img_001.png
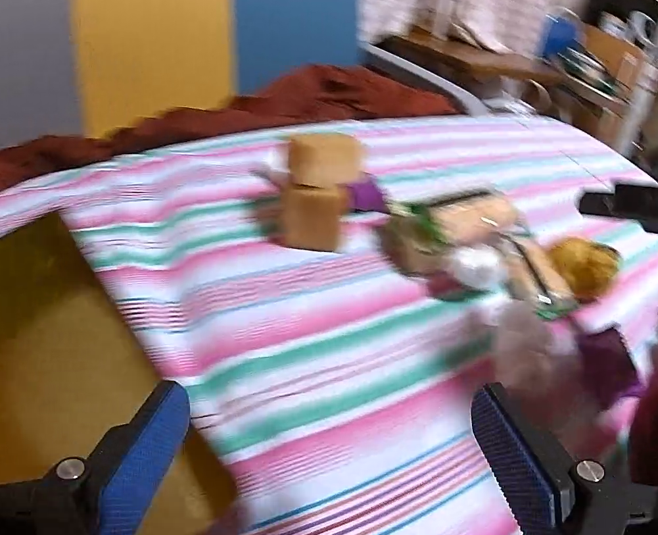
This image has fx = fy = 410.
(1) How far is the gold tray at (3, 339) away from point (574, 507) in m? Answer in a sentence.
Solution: As the crow flies, the gold tray at (3, 339) to point (574, 507) is 0.352 m.
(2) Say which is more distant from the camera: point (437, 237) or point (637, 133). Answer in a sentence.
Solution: Seen from the camera, of point (437, 237) and point (637, 133) the further one is point (637, 133).
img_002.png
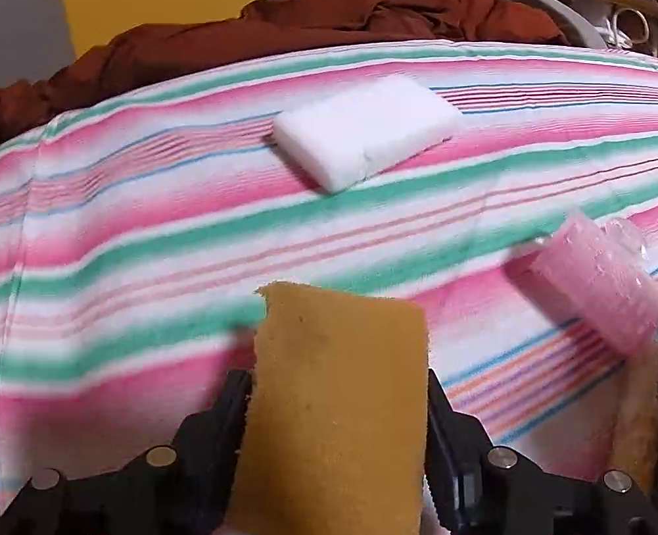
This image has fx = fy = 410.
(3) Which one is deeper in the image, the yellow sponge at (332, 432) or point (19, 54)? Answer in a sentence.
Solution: From the camera's viewpoint, the farther of point (19, 54) and the yellow sponge at (332, 432) is point (19, 54).
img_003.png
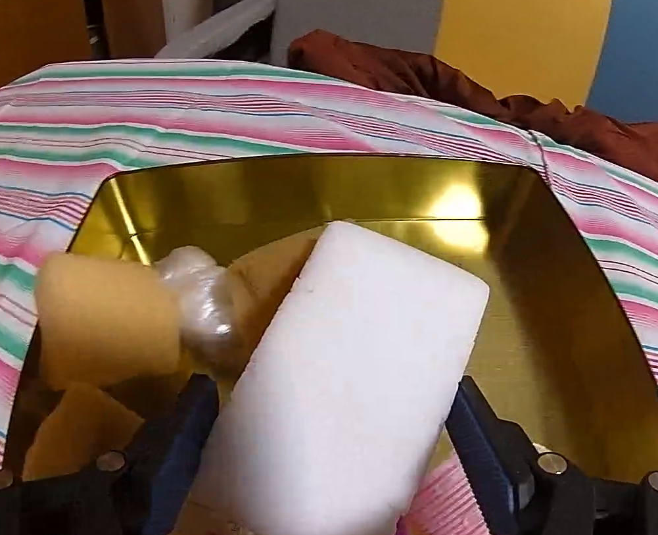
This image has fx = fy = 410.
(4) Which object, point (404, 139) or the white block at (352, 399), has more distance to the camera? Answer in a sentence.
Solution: Checking point (404, 139) against the white block at (352, 399), the farther from the camera turns out to be point (404, 139).
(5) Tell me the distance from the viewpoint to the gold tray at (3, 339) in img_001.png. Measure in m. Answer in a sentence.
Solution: The distance from the camera to the gold tray at (3, 339) in img_001.png comes out to 0.237 m.
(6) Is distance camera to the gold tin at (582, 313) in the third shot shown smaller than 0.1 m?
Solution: no
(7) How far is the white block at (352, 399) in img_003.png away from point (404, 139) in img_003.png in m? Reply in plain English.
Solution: Straight-line distance, the white block at (352, 399) in img_003.png to point (404, 139) in img_003.png: 0.281 m.
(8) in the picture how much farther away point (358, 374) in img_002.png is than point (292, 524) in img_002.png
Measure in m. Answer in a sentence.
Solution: The additional distance from the camera to point (358, 374) in img_002.png, beyond point (292, 524) in img_002.png, is 0.025 m.
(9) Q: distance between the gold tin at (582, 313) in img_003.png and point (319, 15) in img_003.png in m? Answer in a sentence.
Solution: From the gold tin at (582, 313) in img_003.png to point (319, 15) in img_003.png it is 0.855 m.
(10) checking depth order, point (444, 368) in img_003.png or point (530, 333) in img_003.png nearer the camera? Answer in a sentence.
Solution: From the camera's viewpoint, the closer of point (444, 368) in img_003.png and point (530, 333) in img_003.png is point (444, 368) in img_003.png.
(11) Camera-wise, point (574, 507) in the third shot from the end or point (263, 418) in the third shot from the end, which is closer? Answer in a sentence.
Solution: The nearer to the camera, of point (574, 507) in the third shot from the end and point (263, 418) in the third shot from the end, is point (574, 507) in the third shot from the end.
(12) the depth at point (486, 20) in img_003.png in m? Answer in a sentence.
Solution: The range from the camera to point (486, 20) in img_003.png is 0.702 m.
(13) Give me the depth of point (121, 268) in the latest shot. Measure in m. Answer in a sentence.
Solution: The depth of point (121, 268) in the latest shot is 0.161 m.
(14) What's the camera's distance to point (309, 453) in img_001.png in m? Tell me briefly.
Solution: The camera depth at point (309, 453) in img_001.png is 0.210 m.
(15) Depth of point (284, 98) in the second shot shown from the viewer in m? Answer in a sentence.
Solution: Point (284, 98) in the second shot shown is at a depth of 0.242 m.
